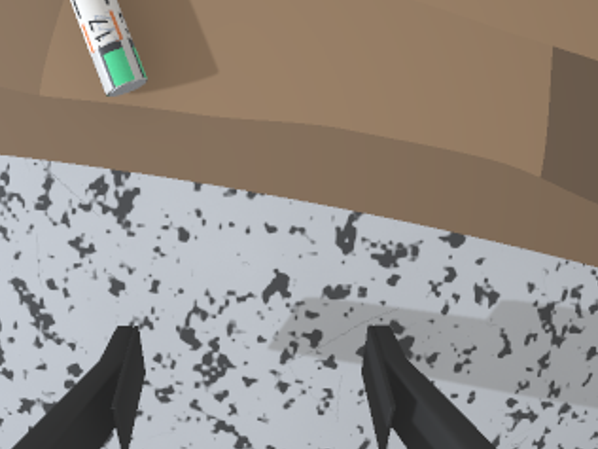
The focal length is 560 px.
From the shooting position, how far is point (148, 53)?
0.577ft

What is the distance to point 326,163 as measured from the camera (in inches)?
7.16

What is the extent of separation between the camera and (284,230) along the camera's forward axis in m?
0.184

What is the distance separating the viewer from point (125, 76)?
16.3 cm

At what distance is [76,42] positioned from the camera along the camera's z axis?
174mm

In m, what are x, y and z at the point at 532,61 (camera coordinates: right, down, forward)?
(0.082, -0.058, 0.179)

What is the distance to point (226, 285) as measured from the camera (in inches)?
7.33

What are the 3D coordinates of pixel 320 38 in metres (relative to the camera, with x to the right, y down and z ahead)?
(0.008, -0.061, 0.177)

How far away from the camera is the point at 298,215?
184 mm

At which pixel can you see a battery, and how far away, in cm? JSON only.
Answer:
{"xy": [103, 23], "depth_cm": 16.0}

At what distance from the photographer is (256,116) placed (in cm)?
17.9
